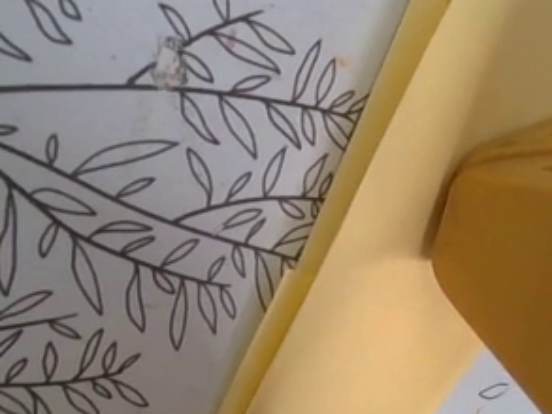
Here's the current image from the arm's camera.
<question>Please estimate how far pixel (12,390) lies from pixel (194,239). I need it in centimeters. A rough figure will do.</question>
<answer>2cm</answer>
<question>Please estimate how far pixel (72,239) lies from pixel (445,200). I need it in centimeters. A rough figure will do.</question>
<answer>5cm</answer>
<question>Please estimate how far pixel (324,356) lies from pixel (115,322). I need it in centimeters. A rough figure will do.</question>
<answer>3cm</answer>
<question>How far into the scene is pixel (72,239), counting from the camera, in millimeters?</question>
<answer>66mm</answer>
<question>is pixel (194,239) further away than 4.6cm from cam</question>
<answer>Yes</answer>
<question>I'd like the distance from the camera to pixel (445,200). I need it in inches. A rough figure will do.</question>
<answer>4in</answer>
